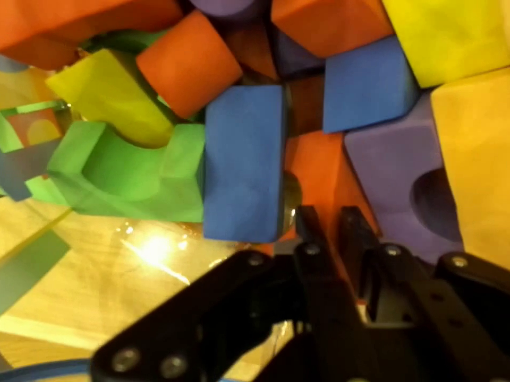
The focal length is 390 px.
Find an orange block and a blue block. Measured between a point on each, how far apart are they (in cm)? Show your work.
Orange block: pixel (332, 25), depth ≈ 14.2 cm
Blue block: pixel (245, 113), depth ≈ 16.7 cm
Difference across the image ≈ 4.2 cm
Depth difference = 16.7 - 14.2 = 2.5 cm
Straight-line distance = √(difference across the image² + depth difference²) = √(4.2² + 2.5²) = 4.9 cm
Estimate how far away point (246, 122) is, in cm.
16.8
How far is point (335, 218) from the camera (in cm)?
15.8
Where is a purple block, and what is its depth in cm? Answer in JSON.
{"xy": [393, 149], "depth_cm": 15.4}
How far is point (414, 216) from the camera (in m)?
0.167
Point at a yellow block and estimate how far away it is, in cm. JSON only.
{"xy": [507, 133], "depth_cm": 14.0}
